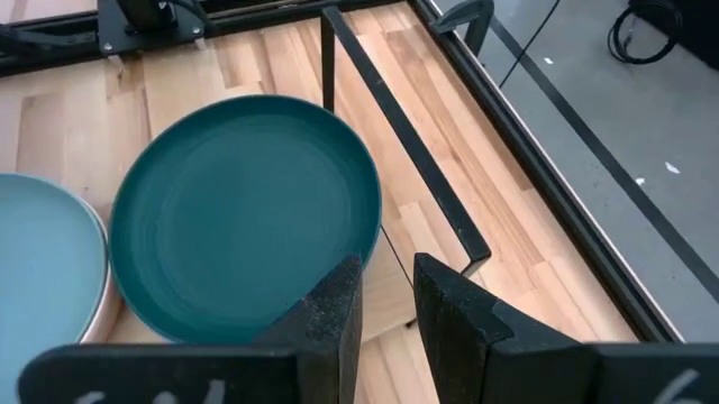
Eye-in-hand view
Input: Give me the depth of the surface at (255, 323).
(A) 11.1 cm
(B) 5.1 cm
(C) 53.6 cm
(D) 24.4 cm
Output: D
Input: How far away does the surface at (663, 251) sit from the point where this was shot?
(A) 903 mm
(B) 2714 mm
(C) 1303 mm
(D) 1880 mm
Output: C
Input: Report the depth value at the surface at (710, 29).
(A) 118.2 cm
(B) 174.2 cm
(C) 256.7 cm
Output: B
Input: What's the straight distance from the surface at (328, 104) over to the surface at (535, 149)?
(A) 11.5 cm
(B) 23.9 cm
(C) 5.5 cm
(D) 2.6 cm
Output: B
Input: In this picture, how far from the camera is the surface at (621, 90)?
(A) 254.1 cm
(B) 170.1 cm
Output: B
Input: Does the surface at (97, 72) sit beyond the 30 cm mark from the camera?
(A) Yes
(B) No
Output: A
